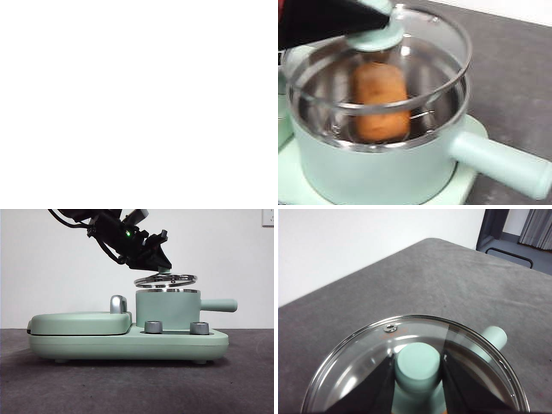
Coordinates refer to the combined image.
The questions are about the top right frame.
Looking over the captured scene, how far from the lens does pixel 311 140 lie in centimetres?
34.3

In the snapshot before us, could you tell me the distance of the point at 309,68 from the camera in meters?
0.383

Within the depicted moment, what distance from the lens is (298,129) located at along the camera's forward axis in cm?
35.6

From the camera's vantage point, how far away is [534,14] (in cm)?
74.4

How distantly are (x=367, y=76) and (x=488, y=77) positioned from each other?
0.931 ft

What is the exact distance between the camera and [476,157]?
0.356m

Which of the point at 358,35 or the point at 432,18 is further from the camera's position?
the point at 432,18

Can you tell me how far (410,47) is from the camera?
407 mm

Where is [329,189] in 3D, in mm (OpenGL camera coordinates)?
(-74, -75, -371)

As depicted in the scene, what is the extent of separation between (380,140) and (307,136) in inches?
2.36

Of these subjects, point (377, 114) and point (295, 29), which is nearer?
point (295, 29)

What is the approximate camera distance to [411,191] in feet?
1.201

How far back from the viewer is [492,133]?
541 mm

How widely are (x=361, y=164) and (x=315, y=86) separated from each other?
90 millimetres

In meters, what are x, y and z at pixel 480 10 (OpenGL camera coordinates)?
(0.110, 0.157, -0.777)

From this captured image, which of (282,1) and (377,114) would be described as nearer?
(282,1)

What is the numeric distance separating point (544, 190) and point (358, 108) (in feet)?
0.503
